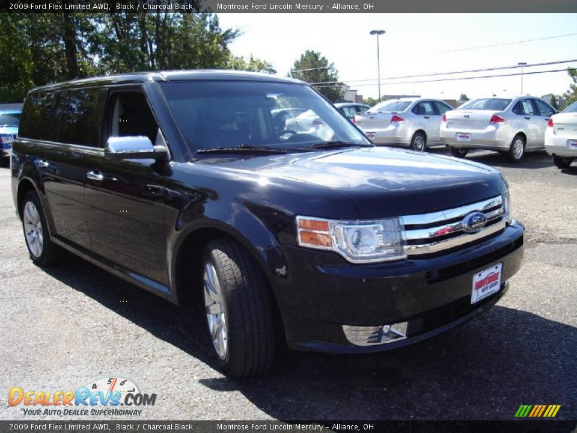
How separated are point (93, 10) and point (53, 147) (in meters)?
26.7

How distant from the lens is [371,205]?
2.55 meters

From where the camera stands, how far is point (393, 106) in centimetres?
1534

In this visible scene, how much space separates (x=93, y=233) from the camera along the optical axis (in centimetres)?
414

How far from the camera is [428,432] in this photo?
2.54 m

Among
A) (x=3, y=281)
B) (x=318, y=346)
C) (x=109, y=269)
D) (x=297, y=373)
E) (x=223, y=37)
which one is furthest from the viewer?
(x=223, y=37)

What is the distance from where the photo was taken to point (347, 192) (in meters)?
2.60

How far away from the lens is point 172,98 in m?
3.58

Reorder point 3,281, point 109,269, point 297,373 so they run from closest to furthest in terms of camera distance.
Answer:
point 297,373 → point 109,269 → point 3,281

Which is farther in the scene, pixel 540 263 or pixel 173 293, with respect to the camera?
pixel 540 263

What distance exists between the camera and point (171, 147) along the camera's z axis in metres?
3.39

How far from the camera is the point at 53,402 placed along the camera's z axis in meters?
2.93

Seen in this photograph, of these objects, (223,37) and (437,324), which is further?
(223,37)

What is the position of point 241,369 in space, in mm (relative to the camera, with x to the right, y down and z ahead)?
(-260, 844, 2939)

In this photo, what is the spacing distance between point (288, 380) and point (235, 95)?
2.01 m

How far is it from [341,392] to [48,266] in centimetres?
361

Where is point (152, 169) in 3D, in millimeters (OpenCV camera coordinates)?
(-878, -304, 3434)

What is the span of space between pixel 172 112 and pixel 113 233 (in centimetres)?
102

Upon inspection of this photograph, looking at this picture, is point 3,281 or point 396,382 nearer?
point 396,382

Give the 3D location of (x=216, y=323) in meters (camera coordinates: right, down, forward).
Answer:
(-0.42, 0.63, 3.11)

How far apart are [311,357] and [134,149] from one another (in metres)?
1.69

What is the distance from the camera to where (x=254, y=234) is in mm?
2732

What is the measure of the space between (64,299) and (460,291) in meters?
3.27
